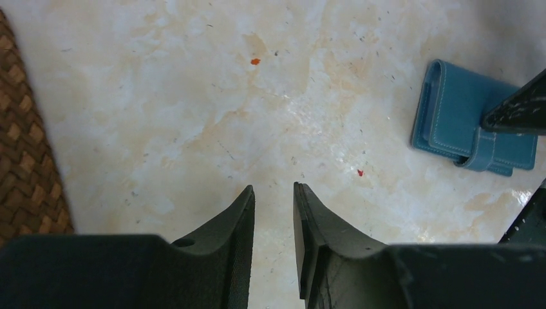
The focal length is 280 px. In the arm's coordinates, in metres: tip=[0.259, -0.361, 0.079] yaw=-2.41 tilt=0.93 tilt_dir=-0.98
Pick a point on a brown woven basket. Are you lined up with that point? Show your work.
Brown woven basket: at (35, 212)
Where the gripper would land if lowered straight down: (261, 184)
Gap right in the picture: about -0.129 m
Gap up in the picture: about -0.013 m
Picture right, in the arm's axes = (cos(yaw), sin(yaw)) = (cos(-2.41), sin(-2.41)) = (-0.744, -0.668)
Picture up, in the arm's axes = (-sin(yaw), cos(yaw)) = (0.668, -0.744)
Move = gap right * picture right + gap up * picture up = -0.129 * (-0.744, -0.668) + (-0.013) * (0.668, -0.744) = (0.087, 0.096) m
Goal = tip + move = (0.259, -0.361) + (0.087, 0.096) = (0.346, -0.265) m
Length of the move = sqrt(0.087^2 + 0.096^2) = 0.130 m
Lined up (within 0.02 m)? 0.130 >= 0.02, so no
